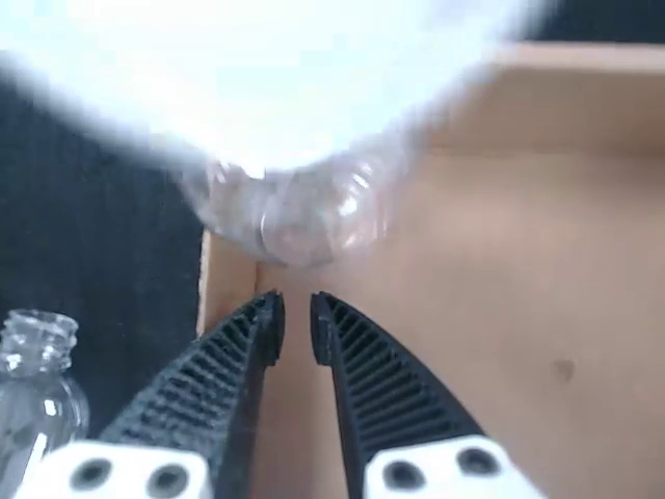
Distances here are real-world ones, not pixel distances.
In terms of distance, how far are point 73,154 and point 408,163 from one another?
0.111m

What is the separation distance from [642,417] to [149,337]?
0.517 ft

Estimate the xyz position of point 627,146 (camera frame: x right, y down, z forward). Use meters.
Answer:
(0.093, -0.030, 0.147)

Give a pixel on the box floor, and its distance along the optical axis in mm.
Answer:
(500, 290), 152 mm

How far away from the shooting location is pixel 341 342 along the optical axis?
110 mm

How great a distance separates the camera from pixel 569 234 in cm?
15.1

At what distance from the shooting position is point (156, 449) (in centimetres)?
8.0

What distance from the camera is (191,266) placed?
0.504 feet

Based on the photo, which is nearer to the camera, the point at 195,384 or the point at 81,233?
the point at 195,384

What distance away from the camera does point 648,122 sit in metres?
0.130

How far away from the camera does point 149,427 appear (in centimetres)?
8.8

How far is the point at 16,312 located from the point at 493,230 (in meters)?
0.153

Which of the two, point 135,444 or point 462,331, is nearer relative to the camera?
point 135,444

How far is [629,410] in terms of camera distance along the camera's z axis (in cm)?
14.8

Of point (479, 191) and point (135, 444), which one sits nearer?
point (135, 444)

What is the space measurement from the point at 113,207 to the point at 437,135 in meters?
0.107

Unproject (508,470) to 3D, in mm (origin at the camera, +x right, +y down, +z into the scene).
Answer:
(29, 36, 76)

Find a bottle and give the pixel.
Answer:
(297,214)

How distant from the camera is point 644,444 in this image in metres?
0.147
